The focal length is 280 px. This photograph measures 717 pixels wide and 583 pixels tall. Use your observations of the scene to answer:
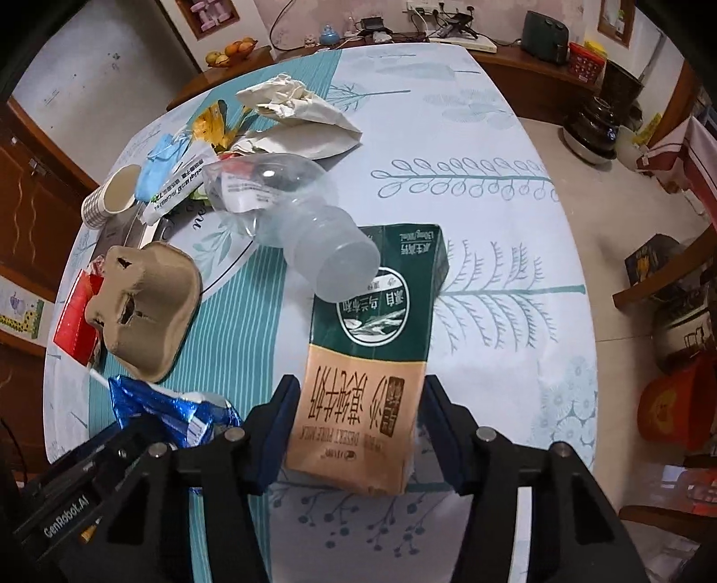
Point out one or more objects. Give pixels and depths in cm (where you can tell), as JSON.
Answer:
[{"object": "green-and-tan milk carton", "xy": [372, 353], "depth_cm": 10.2}, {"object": "table", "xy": [515, 147], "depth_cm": 15.9}, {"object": "clear plastic bottle", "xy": [313, 232]}]

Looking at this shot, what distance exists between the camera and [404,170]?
0.541ft

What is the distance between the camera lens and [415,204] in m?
0.155

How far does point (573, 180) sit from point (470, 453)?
1372 millimetres

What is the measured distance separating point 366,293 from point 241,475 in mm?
78

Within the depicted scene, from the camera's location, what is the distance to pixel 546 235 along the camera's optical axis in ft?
0.440

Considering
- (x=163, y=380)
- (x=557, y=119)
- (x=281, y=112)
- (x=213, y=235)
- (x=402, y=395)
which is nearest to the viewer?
(x=402, y=395)

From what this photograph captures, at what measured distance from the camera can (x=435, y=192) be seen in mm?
155

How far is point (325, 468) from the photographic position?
0.093 m

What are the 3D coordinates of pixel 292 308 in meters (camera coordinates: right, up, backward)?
(-0.037, 0.000, -0.148)

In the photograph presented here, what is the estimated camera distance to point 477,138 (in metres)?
0.166

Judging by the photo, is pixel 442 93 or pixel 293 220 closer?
pixel 293 220

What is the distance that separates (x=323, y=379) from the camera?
10.5 cm

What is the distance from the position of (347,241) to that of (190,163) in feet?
0.570

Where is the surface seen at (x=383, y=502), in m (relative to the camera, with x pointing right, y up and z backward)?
(0.012, -0.094, -0.109)

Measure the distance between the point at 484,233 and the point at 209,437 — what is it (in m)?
0.179

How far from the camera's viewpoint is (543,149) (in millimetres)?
926

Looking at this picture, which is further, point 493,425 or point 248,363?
point 248,363
